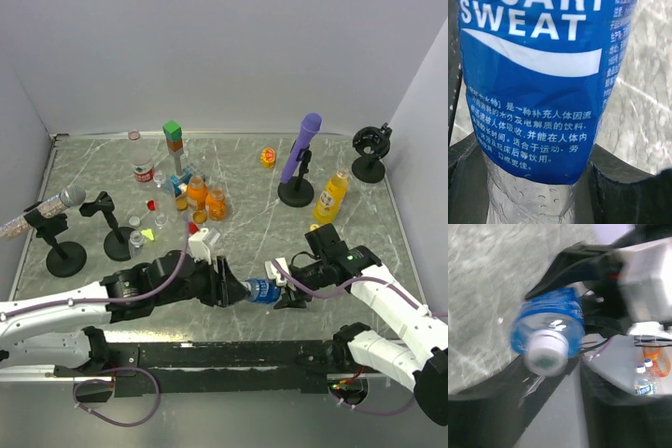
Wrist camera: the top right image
**Question:** Which is farther from the spot the photo was taken from, the surface at x=668, y=98 or the surface at x=477, y=44?
**Answer:** The surface at x=668, y=98.

**Question:** How far away does the surface at x=598, y=213 sit from the point where this was shot?
**Answer:** 2.6 inches.

**Question:** Looking at this photo, would you say the surface at x=612, y=127 is nearer to the camera than the surface at x=527, y=84? (Y/N)
**Answer:** N.

**Question:** What's the depth to the bottle at x=541, y=59?
**Answer:** 2.2 inches.

**Question:** please estimate depth for the surface at x=450, y=159
**Answer:** 3.4 inches.

**Question:** Distance from camera to the surface at x=608, y=57: does it exceed 2 inches? (Y/N)
**Answer:** Y.

